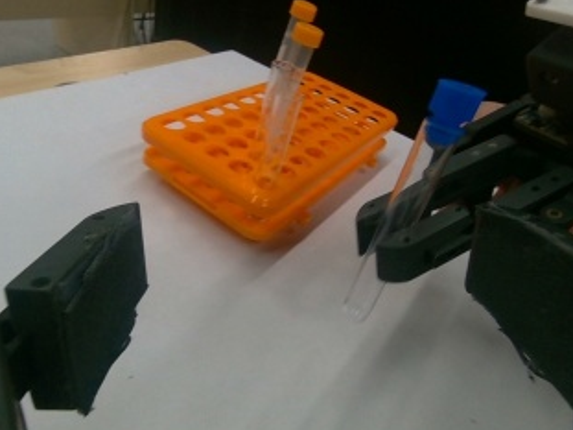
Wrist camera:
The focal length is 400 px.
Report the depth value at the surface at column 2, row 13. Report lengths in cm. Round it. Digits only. 133
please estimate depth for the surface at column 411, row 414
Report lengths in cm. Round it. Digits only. 22
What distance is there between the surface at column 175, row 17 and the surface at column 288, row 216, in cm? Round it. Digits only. 130
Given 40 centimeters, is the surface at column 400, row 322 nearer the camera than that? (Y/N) Y
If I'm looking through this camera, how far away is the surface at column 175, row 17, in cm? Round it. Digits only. 134
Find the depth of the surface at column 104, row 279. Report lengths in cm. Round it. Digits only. 8
